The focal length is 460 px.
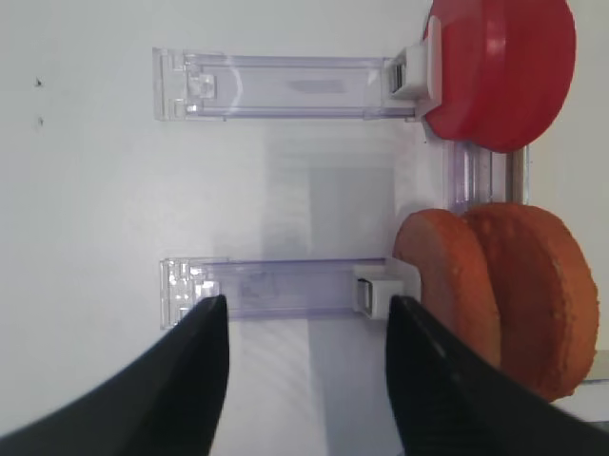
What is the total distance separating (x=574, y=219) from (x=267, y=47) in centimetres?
20.8

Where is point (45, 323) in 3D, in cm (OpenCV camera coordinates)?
(-14.0, 6.3, 25.3)

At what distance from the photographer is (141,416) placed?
6.7 centimetres

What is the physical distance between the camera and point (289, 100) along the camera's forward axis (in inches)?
10.40

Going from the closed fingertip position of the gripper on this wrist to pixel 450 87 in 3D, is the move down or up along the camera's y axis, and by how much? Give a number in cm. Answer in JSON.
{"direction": "up", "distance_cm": 8.4}

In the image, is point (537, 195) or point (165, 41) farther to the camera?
point (537, 195)

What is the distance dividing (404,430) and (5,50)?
0.874 ft

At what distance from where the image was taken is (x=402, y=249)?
24.1 centimetres

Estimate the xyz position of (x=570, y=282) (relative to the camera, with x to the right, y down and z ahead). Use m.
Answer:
(0.103, 0.029, 0.182)

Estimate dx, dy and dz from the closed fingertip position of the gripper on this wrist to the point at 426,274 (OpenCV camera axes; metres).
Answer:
(0.052, 0.002, 0.085)

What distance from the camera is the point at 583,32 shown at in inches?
11.03

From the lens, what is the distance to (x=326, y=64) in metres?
0.266

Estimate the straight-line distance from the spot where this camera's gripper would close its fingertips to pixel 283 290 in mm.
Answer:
147

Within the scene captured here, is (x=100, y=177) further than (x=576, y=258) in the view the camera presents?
Yes

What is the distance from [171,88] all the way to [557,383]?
23.2 cm

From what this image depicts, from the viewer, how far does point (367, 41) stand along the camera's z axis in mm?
268

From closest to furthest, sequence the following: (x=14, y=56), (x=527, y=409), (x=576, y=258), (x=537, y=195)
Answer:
(x=527, y=409) < (x=576, y=258) < (x=14, y=56) < (x=537, y=195)

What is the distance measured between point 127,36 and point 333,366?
0.217 metres

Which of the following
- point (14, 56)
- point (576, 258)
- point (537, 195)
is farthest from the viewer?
point (537, 195)

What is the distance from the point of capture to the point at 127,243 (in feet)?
0.842

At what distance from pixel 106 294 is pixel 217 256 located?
63 mm

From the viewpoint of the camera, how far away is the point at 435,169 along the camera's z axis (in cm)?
27.4

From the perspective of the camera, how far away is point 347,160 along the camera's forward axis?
0.269m

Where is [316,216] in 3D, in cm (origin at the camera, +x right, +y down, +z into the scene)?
(0.6, 0.5, 26.8)

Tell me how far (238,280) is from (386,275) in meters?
0.083

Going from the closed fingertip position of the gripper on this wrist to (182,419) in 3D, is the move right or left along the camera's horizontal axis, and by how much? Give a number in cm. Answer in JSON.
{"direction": "left", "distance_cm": 2.2}

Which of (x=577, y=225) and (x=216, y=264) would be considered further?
(x=577, y=225)
